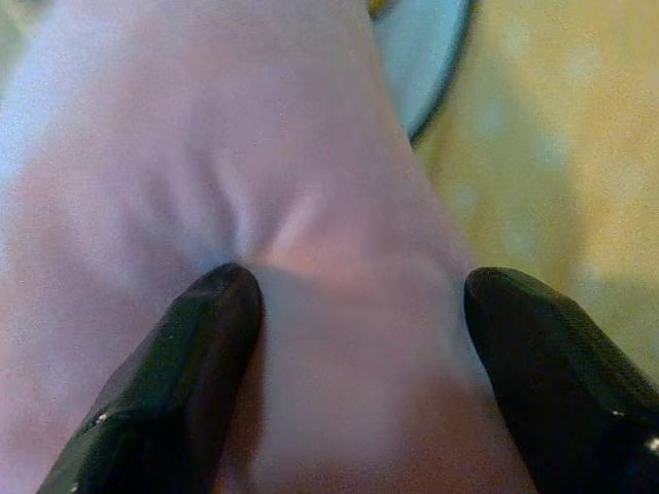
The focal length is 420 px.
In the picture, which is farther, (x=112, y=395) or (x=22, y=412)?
(x=22, y=412)

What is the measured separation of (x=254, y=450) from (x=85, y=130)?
0.265 ft

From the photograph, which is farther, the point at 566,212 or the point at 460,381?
the point at 566,212

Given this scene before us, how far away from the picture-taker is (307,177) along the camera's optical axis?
0.335 ft

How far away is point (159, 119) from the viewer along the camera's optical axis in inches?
3.83

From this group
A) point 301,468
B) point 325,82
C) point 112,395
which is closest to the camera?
point 112,395

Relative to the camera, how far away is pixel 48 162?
0.313 ft

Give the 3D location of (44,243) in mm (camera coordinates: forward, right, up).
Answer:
(91, -62, 0)

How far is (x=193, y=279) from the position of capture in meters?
0.099

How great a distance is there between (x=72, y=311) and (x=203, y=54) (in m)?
0.066

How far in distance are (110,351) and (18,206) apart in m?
0.039

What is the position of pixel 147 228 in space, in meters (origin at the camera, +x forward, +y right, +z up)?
(0.096, -0.042, 0.004)

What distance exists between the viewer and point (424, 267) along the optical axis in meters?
0.105

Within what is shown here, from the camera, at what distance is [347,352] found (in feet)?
0.304

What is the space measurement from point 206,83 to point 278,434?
0.265ft

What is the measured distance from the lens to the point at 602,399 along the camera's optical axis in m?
0.061

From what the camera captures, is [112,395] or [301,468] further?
[301,468]

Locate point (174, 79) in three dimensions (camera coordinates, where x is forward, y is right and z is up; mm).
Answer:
(99, -37, 39)

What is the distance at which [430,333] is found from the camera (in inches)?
3.82

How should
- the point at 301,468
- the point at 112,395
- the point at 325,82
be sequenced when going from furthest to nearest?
the point at 325,82
the point at 301,468
the point at 112,395

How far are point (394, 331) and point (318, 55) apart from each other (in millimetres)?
72

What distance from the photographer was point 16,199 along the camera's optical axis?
93 millimetres

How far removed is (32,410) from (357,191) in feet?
0.271
